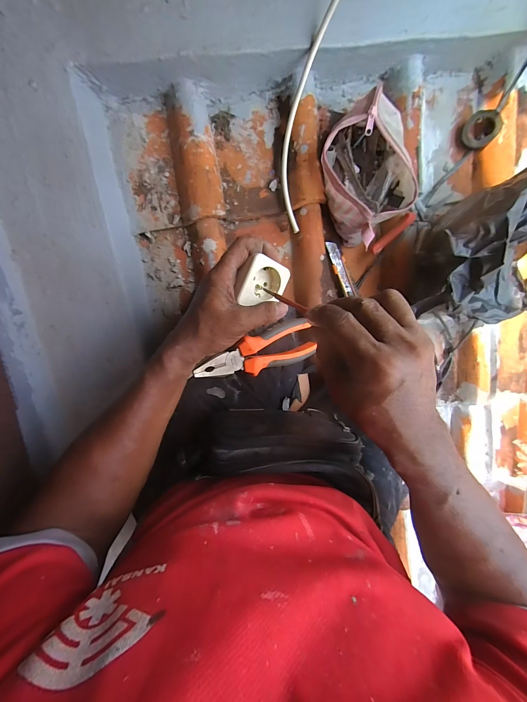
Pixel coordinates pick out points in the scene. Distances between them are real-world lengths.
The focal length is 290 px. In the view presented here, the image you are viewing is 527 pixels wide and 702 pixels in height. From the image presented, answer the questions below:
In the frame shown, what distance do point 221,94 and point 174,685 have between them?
0.663 m

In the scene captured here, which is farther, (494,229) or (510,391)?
(510,391)

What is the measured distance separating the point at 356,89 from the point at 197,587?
2.314 ft

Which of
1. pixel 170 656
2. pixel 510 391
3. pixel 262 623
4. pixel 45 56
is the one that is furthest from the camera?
pixel 510 391

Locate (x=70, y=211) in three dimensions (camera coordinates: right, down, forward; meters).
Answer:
(-0.273, -0.198, 0.405)

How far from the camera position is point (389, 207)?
501 mm

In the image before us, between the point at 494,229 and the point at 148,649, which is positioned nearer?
the point at 148,649

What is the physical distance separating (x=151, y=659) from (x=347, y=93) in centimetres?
71.9

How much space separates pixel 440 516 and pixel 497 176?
0.594 meters

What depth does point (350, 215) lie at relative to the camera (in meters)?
0.475

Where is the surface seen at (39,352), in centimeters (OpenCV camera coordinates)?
(-33.0, 0.2, 42.1)

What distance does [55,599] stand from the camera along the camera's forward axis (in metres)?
0.208

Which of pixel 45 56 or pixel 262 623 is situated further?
pixel 45 56

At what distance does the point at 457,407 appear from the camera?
0.689 meters

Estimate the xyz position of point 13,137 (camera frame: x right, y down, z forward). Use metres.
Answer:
(-0.324, -0.277, 0.371)

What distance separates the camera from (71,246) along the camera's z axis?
41.2cm

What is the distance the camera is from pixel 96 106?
43.4 centimetres

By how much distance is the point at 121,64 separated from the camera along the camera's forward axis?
389 mm

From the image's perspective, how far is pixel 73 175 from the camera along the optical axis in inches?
15.67

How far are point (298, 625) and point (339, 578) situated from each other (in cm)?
4.9

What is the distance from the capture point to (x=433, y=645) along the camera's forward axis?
0.192 m

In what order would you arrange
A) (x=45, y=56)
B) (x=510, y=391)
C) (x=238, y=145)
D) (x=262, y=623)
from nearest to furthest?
(x=262, y=623) < (x=45, y=56) < (x=238, y=145) < (x=510, y=391)

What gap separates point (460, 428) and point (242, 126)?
796 millimetres
